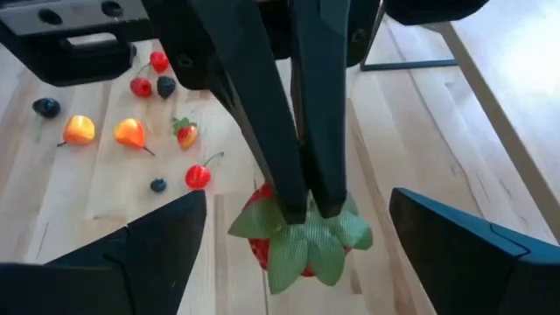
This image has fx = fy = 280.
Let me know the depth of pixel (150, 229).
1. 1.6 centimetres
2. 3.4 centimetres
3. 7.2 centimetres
3

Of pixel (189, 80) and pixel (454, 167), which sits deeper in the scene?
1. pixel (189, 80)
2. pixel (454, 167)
2

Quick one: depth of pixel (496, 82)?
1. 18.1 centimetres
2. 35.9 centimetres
1

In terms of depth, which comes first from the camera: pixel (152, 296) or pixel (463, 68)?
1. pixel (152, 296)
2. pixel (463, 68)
1

